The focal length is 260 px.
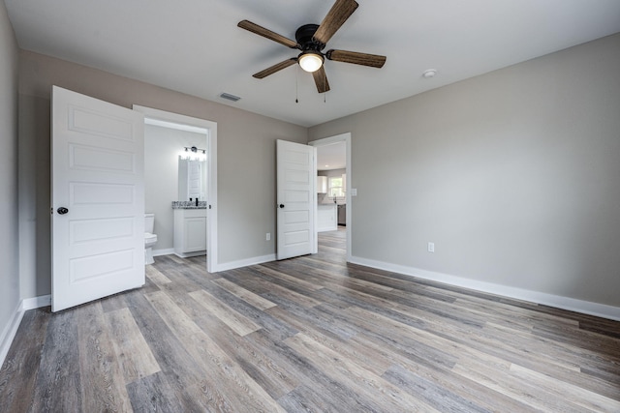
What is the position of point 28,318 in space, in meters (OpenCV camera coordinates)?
(-2.45, 0.98, 2.26)

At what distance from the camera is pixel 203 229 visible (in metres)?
4.93

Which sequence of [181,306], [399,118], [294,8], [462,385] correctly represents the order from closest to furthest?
[462,385], [294,8], [181,306], [399,118]

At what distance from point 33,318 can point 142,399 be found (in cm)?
179

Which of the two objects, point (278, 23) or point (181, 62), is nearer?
point (278, 23)

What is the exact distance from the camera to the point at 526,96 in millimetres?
2664

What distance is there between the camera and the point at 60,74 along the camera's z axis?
8.63 ft

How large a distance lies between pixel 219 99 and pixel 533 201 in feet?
13.1

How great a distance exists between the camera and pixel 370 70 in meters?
2.83

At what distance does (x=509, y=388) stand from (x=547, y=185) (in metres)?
2.06

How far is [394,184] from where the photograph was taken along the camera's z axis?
375cm

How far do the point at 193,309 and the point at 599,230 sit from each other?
149 inches

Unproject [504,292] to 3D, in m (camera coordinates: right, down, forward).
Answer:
(2.11, 0.93, 2.81)

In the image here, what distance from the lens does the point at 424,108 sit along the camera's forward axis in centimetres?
342

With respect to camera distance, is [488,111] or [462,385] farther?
[488,111]

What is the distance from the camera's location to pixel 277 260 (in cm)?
448

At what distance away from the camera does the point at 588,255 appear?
93.2 inches

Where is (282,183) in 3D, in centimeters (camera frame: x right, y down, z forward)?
(-48, -40, 449)

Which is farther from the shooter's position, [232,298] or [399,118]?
[399,118]

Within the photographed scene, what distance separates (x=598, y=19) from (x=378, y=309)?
118 inches

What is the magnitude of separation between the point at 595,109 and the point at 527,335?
2.09 m

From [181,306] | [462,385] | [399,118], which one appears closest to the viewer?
[462,385]

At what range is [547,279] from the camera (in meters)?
2.56
